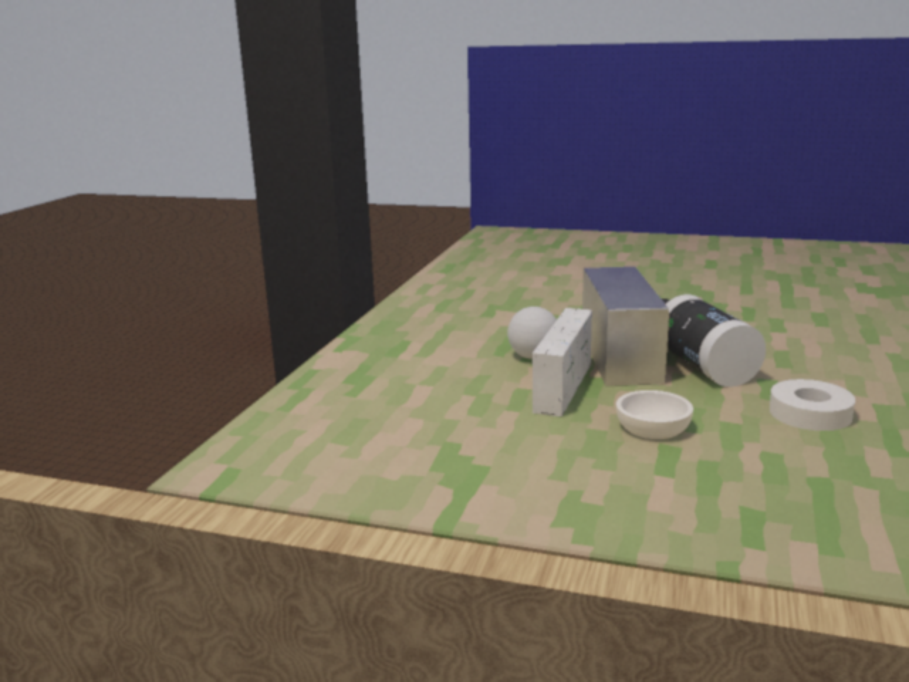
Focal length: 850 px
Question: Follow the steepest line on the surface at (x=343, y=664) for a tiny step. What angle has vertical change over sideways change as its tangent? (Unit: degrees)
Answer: 90 deg

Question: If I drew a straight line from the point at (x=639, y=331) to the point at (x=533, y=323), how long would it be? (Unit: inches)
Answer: 4.7 inches

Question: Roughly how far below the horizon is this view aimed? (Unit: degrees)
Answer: 20 deg

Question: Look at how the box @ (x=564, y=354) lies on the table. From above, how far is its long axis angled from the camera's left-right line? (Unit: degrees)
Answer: 70 deg

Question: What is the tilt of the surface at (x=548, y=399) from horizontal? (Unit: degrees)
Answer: 90 deg

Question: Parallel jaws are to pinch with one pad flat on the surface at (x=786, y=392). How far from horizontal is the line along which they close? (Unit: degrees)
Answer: 90 deg

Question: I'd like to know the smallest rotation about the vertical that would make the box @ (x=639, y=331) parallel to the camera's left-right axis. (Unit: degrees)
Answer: 89 deg

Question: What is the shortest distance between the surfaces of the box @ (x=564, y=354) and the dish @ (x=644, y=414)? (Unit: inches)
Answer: 2.0 inches

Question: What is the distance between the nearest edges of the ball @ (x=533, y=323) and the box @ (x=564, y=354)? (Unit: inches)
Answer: 0.3 inches

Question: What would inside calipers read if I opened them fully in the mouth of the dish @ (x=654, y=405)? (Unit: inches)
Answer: 2.3 inches

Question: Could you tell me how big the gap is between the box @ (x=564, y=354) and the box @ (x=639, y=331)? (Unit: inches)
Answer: 0.2 inches

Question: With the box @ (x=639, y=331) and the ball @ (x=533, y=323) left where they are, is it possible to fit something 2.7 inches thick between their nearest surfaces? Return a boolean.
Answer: false

